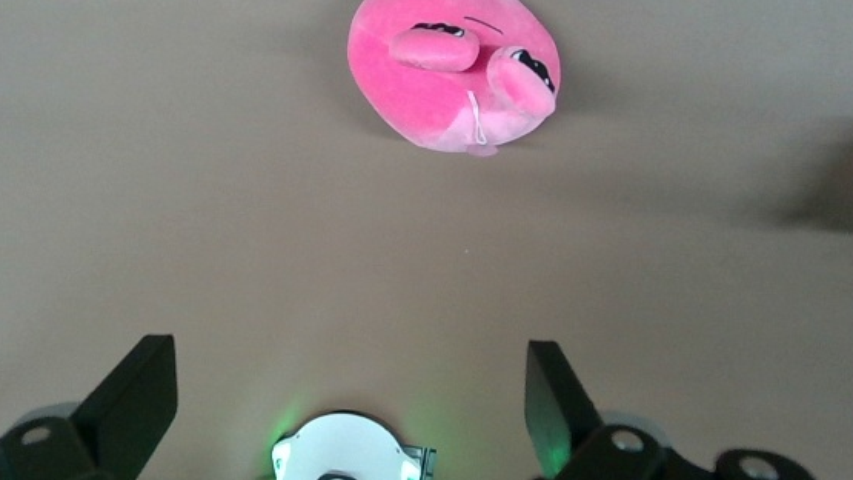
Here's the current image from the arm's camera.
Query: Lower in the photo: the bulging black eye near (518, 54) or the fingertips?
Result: The fingertips
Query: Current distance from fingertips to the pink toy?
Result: Around 0.278m
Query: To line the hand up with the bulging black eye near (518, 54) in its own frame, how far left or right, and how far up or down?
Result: Right by 0.103m, up by 0.109m
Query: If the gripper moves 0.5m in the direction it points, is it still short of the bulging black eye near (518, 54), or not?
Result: No
